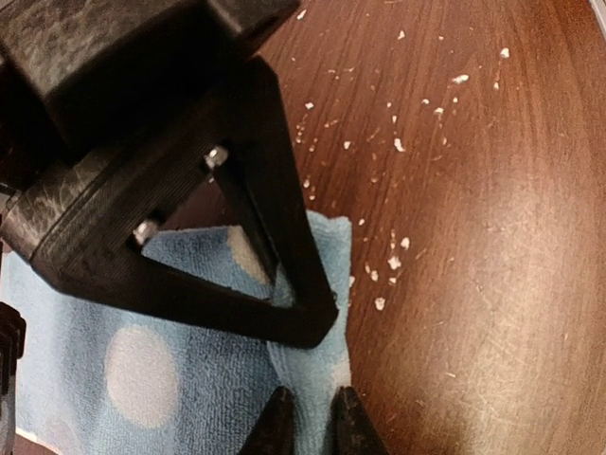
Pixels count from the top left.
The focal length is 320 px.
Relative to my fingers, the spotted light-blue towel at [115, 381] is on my left.
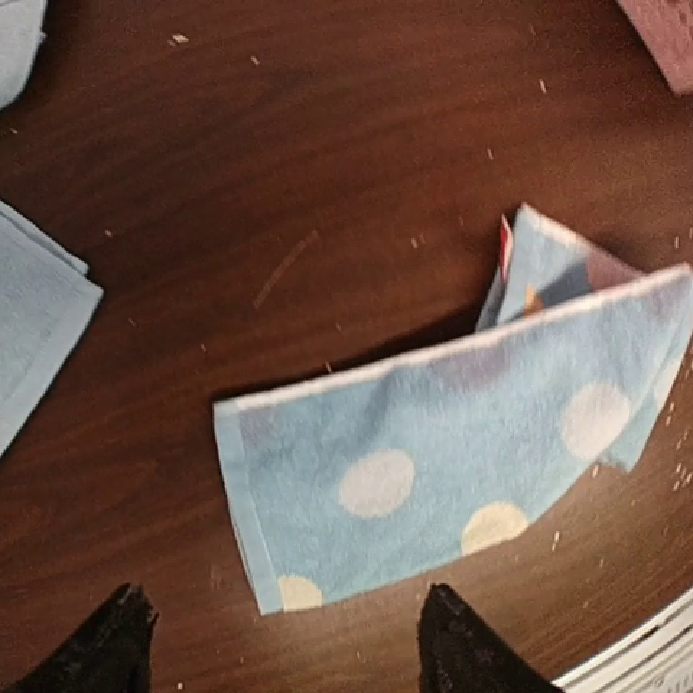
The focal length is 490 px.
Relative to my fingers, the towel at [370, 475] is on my right.
